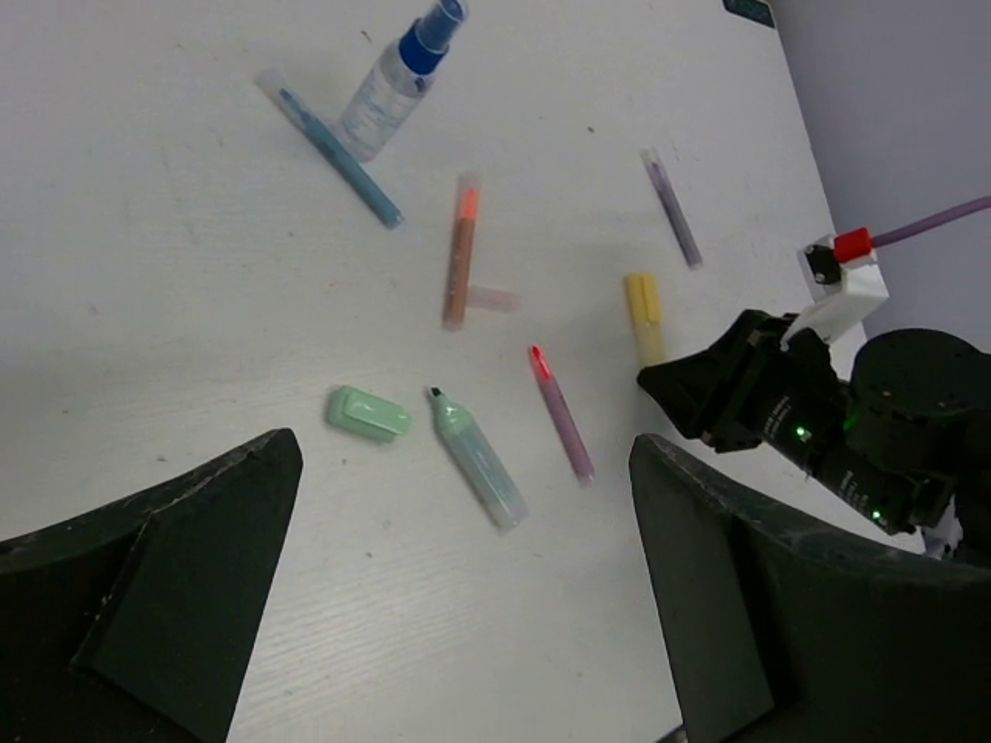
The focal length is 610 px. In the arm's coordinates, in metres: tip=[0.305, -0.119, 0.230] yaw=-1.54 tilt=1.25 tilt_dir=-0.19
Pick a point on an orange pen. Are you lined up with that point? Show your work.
Orange pen: pixel (456, 297)
Where the gripper would land, going straight down: (254, 505)
Gap right in the picture ≈ 0.110 m
Gap up in the picture ≈ 0.142 m
Picture right, in the arm's axes = (cos(yaw), sin(yaw)) = (cos(-1.54), sin(-1.54)) = (0.031, -1.000)
Picture up, in the arm's axes = (-sin(yaw), cos(yaw)) = (1.000, 0.031)
Move = gap right × picture right + gap up × picture up = 0.110 × (0.031, -1.000) + 0.142 × (1.000, 0.031) = (0.145, -0.106) m
New position = tip + move = (0.305, -0.119) + (0.145, -0.106) = (0.450, -0.225) m
Distance to move = √(0.145² + (-0.106)²) = 0.180 m
Lined up (within 0.02 m)? 0.180 ≥ 0.02, so no
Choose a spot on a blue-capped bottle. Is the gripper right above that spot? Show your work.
Blue-capped bottle: pixel (397, 84)
Where the gripper would land, going straight down: (254, 505)
Gap right in the picture ≈ 0.028 m
Gap up in the picture ≈ 0.218 m
Picture right, in the arm's axes = (cos(yaw), sin(yaw)) = (cos(-1.54), sin(-1.54)) = (0.031, -1.000)
Picture up, in the arm's axes = (-sin(yaw), cos(yaw)) = (1.000, 0.031)
Move = gap right × picture right + gap up × picture up = 0.028 × (0.031, -1.000) + 0.218 × (1.000, 0.031) = (0.219, -0.021) m
New position = tip + move = (0.305, -0.119) + (0.219, -0.021) = (0.524, -0.140) m
Distance to move = √(0.219² + (-0.021)²) = 0.220 m
Lined up (within 0.02 m)? 0.220 ≥ 0.02, so no
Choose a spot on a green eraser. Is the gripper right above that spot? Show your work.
Green eraser: pixel (356, 410)
Where the gripper would land, going straight down: (254, 505)
Gap right in the picture ≈ 0.046 m
Gap up in the picture ≈ 0.055 m
Picture right, in the arm's axes = (cos(yaw), sin(yaw)) = (cos(-1.54), sin(-1.54)) = (0.031, -1.000)
Picture up, in the arm's axes = (-sin(yaw), cos(yaw)) = (1.000, 0.031)
Move = gap right × picture right + gap up × picture up = 0.046 × (0.031, -1.000) + 0.055 × (1.000, 0.031) = (0.056, -0.044) m
New position = tip + move = (0.305, -0.119) + (0.056, -0.044) = (0.361, -0.163) m
Distance to move = √(0.056² + (-0.044)²) = 0.071 m
Lined up (within 0.02 m)? 0.071 ≥ 0.02, so no
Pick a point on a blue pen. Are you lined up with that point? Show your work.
Blue pen: pixel (270, 81)
Where the gripper would land, going straight down: (254, 505)
Gap right in the picture ≈ -0.024 m (measured in the arm's xy plane; from this camera angle, the point appears right of the landing spot)
Gap up in the picture ≈ 0.255 m
Picture right, in the arm's axes = (cos(yaw), sin(yaw)) = (cos(-1.54), sin(-1.54)) = (0.031, -1.000)
Picture up, in the arm's axes = (-sin(yaw), cos(yaw)) = (1.000, 0.031)
Move = gap right × picture right + gap up × picture up = -0.024 × (0.031, -1.000) + 0.255 × (1.000, 0.031) = (0.254, 0.032) m
New position = tip + move = (0.305, -0.119) + (0.254, 0.032) = (0.559, -0.087) m
Distance to move = √(0.254² + 0.032²) = 0.256 m
Lined up (within 0.02 m)? 0.256 ≥ 0.02, so no
